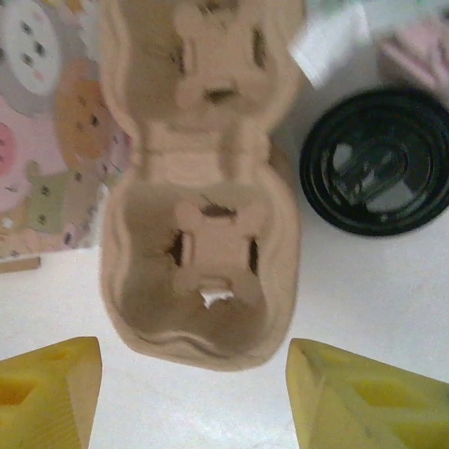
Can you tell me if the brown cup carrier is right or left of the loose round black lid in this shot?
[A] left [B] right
A
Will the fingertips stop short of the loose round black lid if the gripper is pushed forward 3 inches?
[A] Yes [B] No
A
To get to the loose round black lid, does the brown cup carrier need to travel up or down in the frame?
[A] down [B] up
B
